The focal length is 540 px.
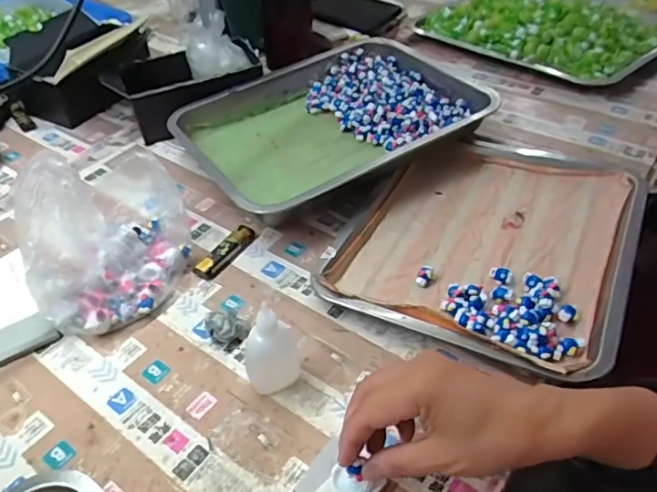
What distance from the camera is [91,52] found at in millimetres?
662

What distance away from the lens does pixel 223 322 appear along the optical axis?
0.479 m

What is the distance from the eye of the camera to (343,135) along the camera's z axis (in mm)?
682

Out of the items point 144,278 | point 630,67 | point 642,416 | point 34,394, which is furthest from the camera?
point 630,67

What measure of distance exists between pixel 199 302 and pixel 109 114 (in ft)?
1.329

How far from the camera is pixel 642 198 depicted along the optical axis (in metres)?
0.562

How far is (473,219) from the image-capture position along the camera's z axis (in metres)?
0.585

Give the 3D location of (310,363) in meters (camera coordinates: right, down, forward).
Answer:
(-0.016, 0.102, 0.463)

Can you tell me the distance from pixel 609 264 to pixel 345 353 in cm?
25.0

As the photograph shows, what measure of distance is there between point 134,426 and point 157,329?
0.329ft

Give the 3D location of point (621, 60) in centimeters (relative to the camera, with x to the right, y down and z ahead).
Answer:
(38.5, -24.4, 74.3)

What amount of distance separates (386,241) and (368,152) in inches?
5.25

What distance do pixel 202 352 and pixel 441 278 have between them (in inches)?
9.22

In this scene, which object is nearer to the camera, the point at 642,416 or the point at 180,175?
the point at 642,416

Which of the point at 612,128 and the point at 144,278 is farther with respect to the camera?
the point at 612,128

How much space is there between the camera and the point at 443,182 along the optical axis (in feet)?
2.080

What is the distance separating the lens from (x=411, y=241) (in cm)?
56.4

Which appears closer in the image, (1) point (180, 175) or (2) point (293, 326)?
(2) point (293, 326)

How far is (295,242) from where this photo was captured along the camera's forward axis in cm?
57.2

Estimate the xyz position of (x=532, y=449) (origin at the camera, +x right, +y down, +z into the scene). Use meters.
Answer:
(0.116, 0.116, 0.312)

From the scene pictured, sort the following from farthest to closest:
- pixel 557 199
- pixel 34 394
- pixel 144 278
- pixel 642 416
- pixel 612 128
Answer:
pixel 612 128 > pixel 557 199 > pixel 144 278 > pixel 34 394 > pixel 642 416

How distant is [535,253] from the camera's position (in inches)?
21.54

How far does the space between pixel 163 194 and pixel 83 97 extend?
278 millimetres
